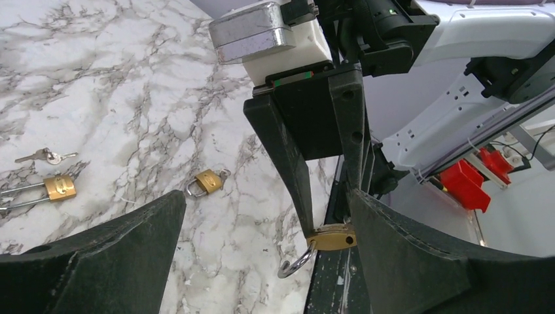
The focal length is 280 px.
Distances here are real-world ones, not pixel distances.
The distance of the spot at pixel (50, 184) from the spot at pixel (501, 99) is about 24 inches.
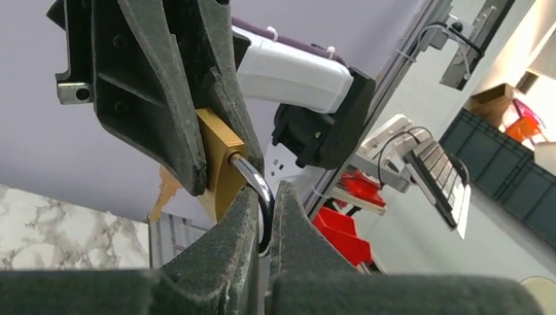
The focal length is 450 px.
The distance of the spot at pixel (347, 120) from the spot at pixel (50, 171) is about 22 inches.
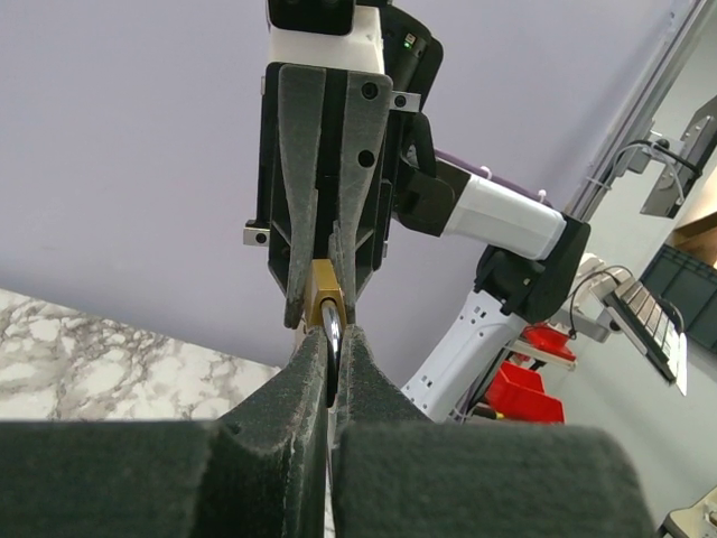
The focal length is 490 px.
The distance of the spot at pixel (340, 336) from the spot at pixel (254, 319) is about 29 inches.
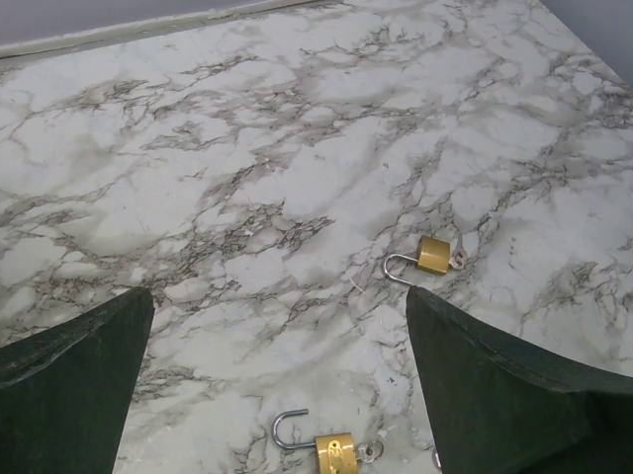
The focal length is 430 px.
The distance of the spot at pixel (336, 360) from the spot at pixel (248, 308) is about 4 inches.
